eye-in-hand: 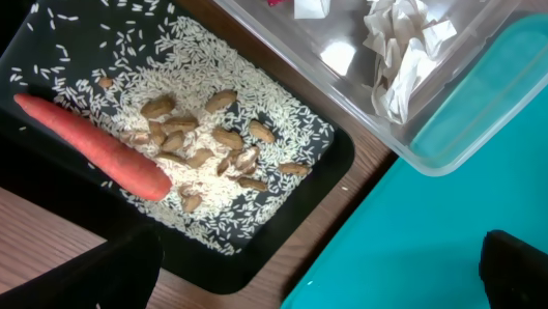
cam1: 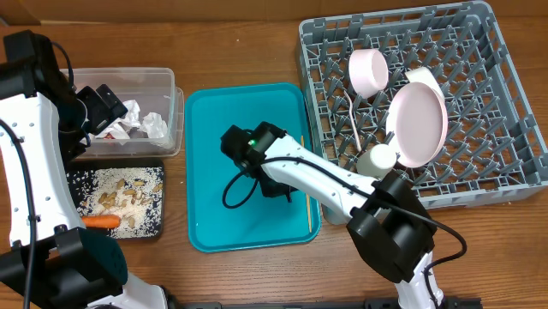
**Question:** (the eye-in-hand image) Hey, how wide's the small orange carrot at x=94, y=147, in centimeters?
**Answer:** The true width of the small orange carrot at x=94, y=147 is 2.4 centimetres.

